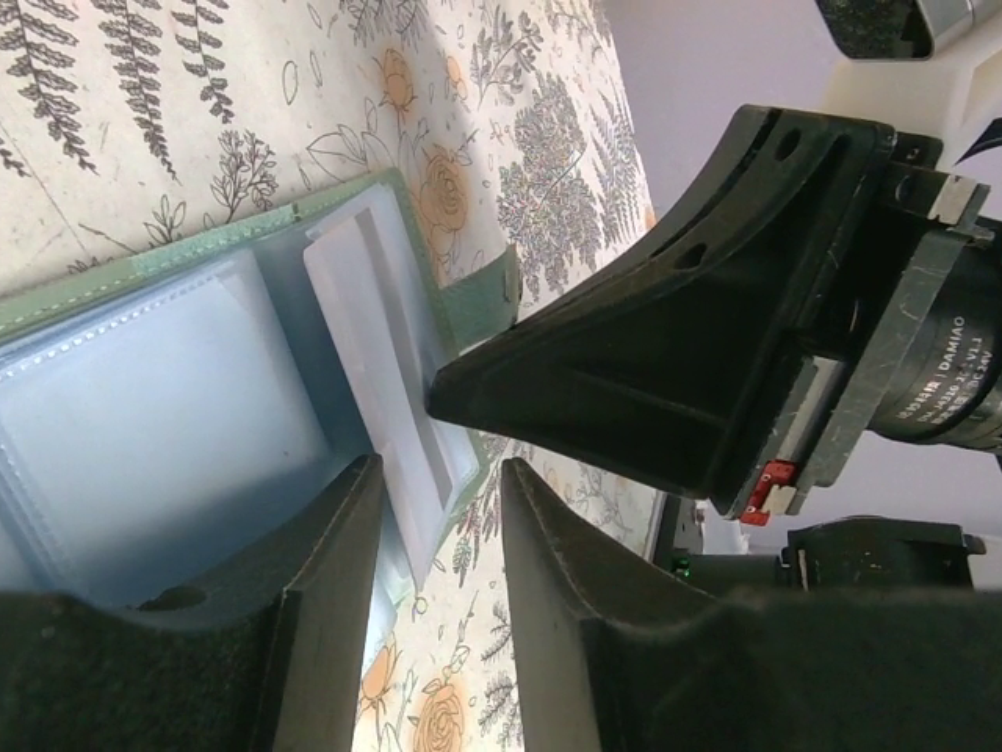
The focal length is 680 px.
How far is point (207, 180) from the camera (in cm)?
14.1
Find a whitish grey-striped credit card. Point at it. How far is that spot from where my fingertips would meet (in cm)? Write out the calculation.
Where the fingertips would meet: pixel (442, 468), depth ≈ 14.9 cm
Whitish grey-striped credit card: pixel (373, 337), depth ≈ 16.5 cm
Forward = object depth - fingertip depth = 16.5 - 14.9 = 1.6 cm
Right of the fingertips ≈ -1.7 cm
Down from the fingertips ≈ -3.0 cm
Distance = √(forward² + right² + down²) = √(1.6² + (-1.7)² + (-3.0)²) = 3.8 cm
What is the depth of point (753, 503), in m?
0.176
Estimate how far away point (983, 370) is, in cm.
16.6
